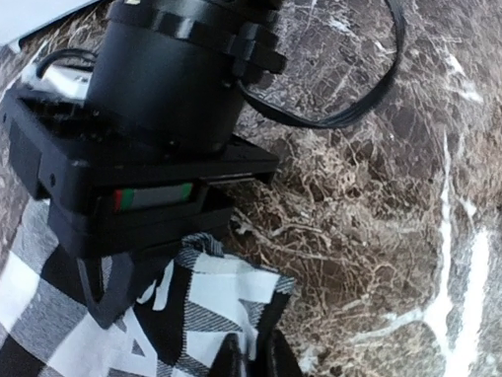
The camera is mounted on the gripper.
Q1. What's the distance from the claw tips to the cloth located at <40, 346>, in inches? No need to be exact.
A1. 5 in

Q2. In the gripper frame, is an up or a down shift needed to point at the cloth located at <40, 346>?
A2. down

